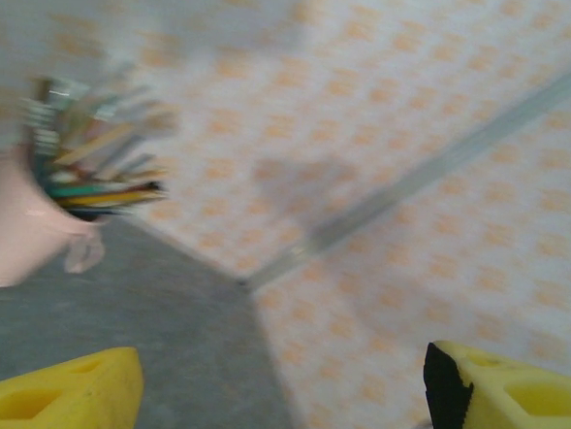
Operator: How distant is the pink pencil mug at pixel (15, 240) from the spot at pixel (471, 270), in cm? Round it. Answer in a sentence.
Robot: The estimated distance from the pink pencil mug at pixel (15, 240) to the spot at pixel (471, 270) is 75 cm.
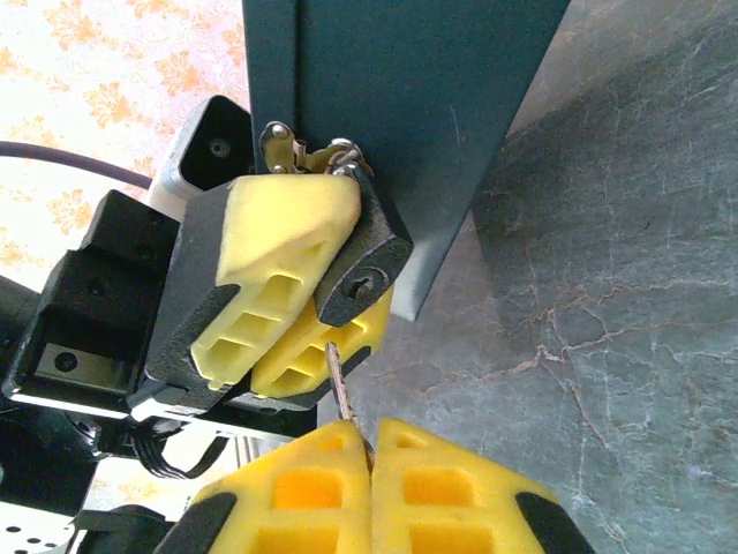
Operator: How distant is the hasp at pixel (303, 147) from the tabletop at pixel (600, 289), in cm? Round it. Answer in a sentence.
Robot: The estimated distance from the hasp at pixel (303, 147) to the tabletop at pixel (600, 289) is 11 cm.
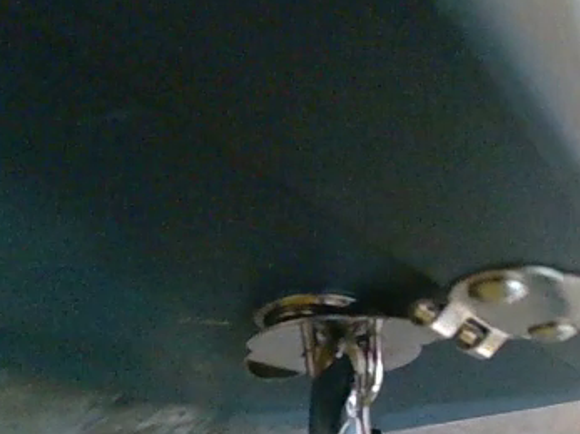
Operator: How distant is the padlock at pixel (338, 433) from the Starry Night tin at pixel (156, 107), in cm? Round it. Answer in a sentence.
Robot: The estimated distance from the padlock at pixel (338, 433) to the Starry Night tin at pixel (156, 107) is 4 cm.
